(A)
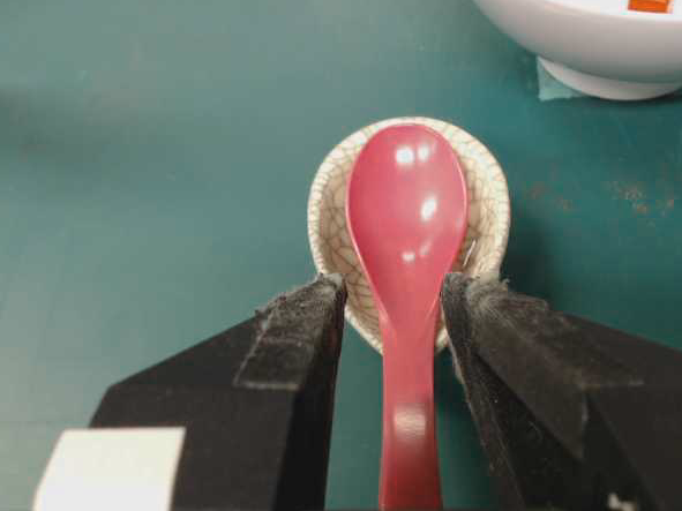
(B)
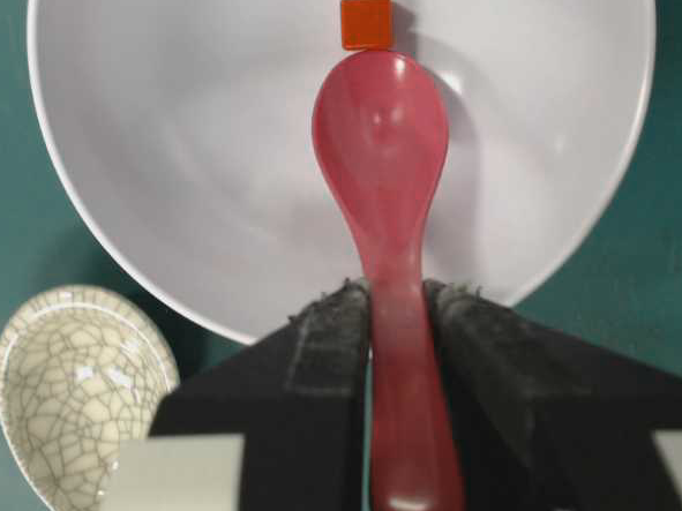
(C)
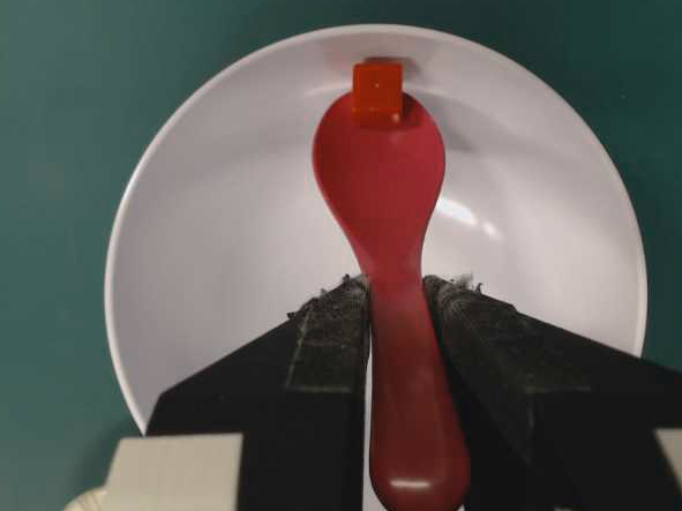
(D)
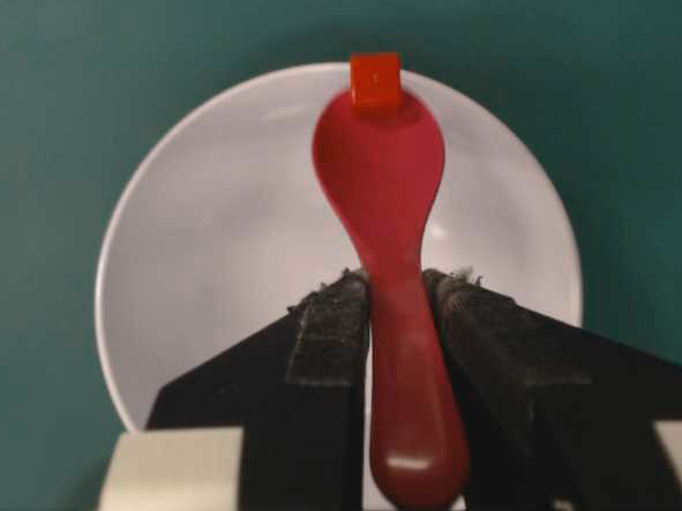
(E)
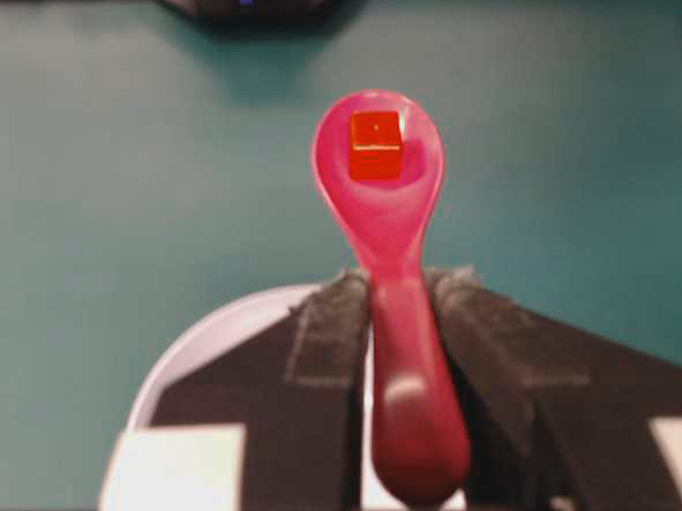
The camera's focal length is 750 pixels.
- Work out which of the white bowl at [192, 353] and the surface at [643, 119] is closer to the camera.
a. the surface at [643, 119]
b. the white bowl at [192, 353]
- b
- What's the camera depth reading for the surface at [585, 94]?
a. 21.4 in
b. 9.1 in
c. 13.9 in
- a
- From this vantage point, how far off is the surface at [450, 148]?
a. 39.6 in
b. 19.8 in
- b
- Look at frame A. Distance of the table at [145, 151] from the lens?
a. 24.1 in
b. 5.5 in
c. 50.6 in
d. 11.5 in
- d
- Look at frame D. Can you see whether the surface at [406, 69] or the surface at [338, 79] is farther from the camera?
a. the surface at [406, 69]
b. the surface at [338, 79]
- a
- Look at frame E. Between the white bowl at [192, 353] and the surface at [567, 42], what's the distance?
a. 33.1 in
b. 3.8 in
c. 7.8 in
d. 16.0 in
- d
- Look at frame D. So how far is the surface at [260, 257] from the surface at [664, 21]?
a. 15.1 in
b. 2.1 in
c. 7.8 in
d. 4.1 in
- c
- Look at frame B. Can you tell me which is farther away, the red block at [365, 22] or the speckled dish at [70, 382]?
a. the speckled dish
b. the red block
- a
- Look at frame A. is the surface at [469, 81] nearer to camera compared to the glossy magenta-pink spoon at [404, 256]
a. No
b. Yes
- a
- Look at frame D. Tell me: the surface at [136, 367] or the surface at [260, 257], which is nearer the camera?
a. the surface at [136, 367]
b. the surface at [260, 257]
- a
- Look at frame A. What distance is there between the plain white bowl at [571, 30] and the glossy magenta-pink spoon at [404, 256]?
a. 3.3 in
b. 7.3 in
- a
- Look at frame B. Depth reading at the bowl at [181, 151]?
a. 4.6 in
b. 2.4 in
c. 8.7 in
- c
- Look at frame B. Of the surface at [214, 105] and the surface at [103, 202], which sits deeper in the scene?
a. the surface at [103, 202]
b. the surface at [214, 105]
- b
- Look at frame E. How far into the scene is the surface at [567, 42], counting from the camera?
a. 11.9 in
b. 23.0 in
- b
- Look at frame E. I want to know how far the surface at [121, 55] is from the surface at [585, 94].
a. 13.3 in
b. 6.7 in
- a
